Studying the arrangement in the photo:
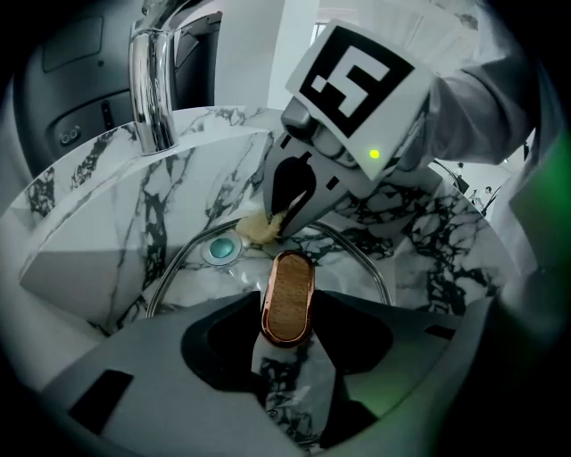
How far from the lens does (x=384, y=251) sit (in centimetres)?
22.6

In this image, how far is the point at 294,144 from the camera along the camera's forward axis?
0.12 meters

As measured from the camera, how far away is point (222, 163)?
0.17 metres

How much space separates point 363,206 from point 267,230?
0.669ft

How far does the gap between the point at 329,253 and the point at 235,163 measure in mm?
208

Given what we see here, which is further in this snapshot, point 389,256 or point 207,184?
point 389,256

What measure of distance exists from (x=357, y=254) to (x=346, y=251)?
20 millimetres

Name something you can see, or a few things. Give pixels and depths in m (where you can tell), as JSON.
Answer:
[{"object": "chrome tap", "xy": [151, 80]}, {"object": "glass pot lid", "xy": [357, 260]}, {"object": "teal drain plug", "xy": [221, 250], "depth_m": 0.187}]

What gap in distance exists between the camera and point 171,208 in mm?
130

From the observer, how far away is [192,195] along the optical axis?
0.490 feet

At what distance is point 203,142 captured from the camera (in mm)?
133

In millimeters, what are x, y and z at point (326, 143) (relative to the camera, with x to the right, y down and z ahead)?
(32, -64, 90)

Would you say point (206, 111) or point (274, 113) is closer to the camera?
point (206, 111)

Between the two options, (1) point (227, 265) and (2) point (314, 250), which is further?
(2) point (314, 250)

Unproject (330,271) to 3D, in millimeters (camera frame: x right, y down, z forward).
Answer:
(68, 66, 186)

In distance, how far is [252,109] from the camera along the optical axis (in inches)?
8.95

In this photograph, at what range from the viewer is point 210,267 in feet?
0.54

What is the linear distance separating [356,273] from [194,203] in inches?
10.08
